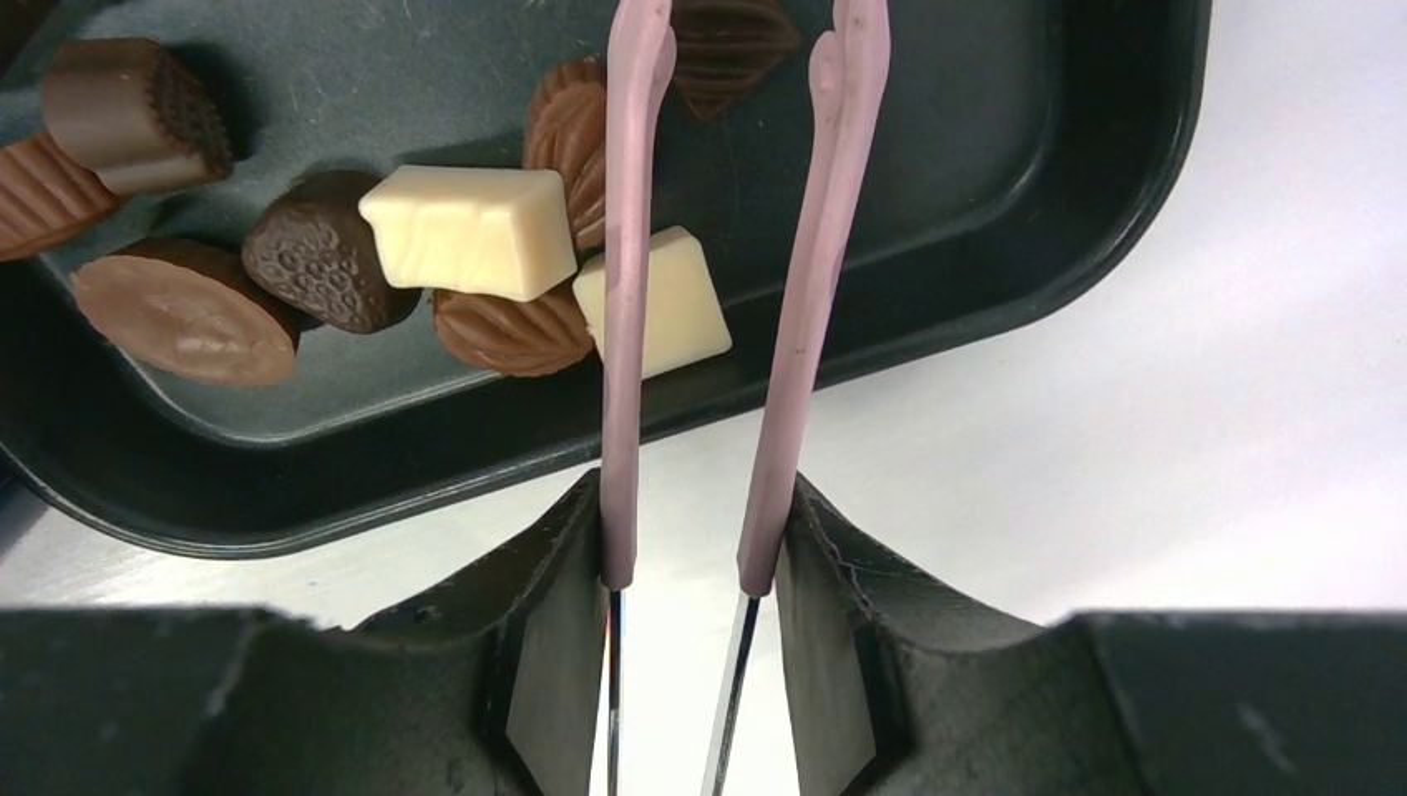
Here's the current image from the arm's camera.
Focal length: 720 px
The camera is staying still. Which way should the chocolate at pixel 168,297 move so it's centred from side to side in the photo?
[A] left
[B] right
B
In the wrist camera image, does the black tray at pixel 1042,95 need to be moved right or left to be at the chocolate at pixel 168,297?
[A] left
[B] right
A
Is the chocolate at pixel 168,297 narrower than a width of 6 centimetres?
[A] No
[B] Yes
B
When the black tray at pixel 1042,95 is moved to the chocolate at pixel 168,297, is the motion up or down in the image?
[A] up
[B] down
B
